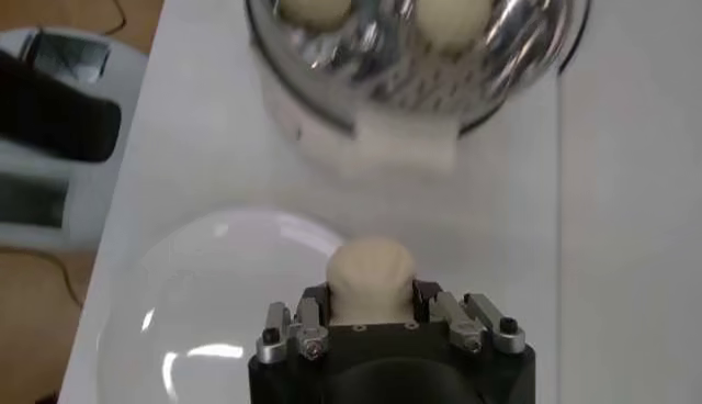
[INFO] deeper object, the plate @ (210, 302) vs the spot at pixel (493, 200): the spot at pixel (493, 200)
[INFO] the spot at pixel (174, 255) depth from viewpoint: 0.41 meters
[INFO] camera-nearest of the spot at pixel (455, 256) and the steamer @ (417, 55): the steamer @ (417, 55)
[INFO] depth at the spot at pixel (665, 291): 0.37 meters
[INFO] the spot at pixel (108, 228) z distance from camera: 0.41 meters
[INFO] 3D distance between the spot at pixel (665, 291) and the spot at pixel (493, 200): 0.22 meters
